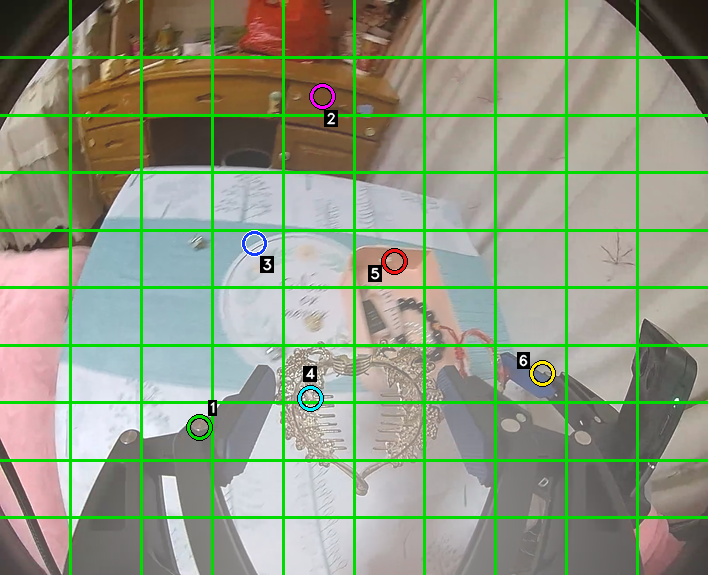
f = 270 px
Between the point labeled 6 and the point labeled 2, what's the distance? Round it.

Around 34in

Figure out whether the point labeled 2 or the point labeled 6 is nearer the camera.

The point labeled 6

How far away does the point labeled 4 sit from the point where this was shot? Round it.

Around 4in

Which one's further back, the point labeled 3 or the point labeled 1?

The point labeled 3

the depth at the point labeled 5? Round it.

Around 15in

